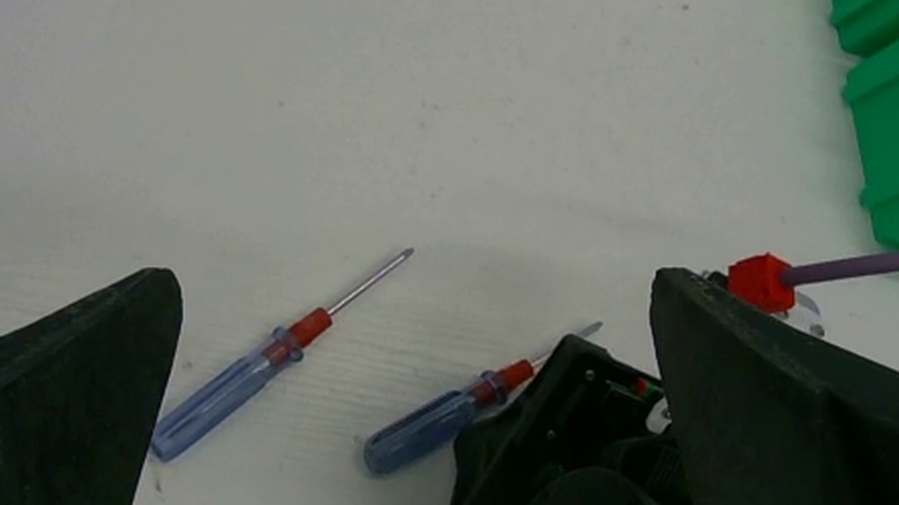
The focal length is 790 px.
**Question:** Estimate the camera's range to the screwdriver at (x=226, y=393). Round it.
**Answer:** About 37 cm from the camera.

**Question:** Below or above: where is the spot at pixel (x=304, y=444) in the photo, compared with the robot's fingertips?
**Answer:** The spot at pixel (x=304, y=444) appears below the robot's fingertips in the photo.

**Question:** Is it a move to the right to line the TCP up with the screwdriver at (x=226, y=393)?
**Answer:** No.

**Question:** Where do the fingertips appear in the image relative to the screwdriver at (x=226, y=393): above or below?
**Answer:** The fingertips appear above the screwdriver at (x=226, y=393) in the image.

